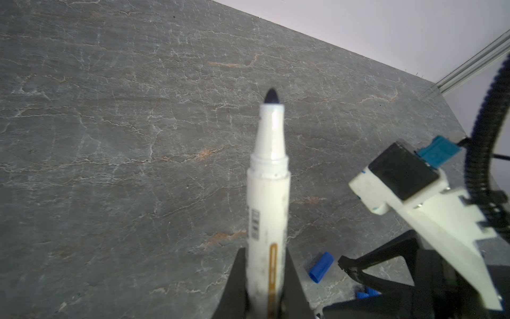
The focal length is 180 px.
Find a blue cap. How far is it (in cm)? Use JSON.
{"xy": [323, 265], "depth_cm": 21.4}
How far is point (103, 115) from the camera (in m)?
0.22
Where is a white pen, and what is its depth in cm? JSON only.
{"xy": [270, 146], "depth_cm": 5.0}
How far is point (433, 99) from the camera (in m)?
0.53
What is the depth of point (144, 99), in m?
0.25
